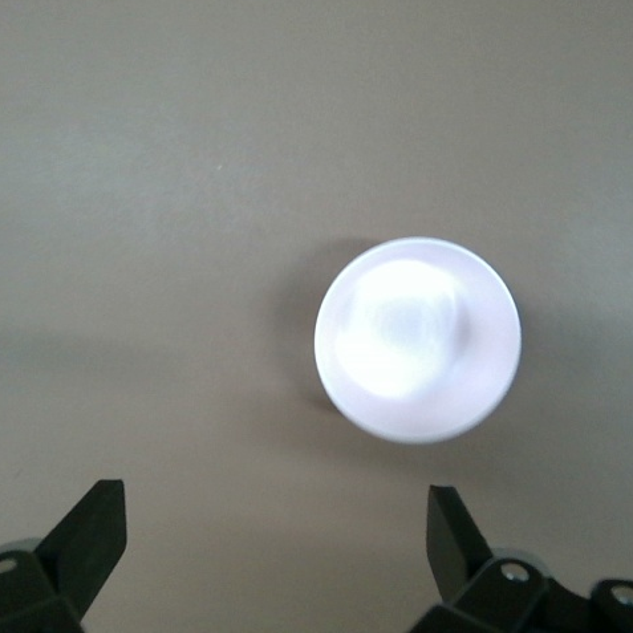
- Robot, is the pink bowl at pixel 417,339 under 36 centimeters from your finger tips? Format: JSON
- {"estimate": true}
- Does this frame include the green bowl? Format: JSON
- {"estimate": false}
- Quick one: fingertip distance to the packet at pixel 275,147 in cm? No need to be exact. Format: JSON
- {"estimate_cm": null}
